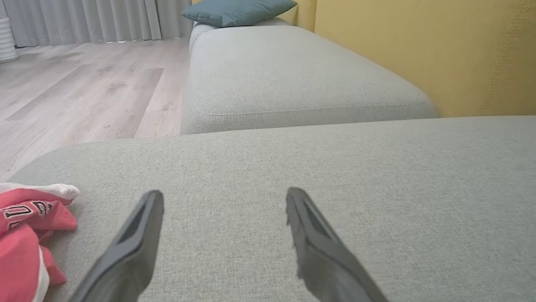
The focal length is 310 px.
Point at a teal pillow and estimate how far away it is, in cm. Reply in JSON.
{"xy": [241, 8], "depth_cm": 158.0}
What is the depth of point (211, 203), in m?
0.31
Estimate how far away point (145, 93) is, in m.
1.86
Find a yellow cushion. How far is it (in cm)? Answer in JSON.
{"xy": [485, 9], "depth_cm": 57.2}
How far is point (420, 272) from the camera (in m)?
0.23
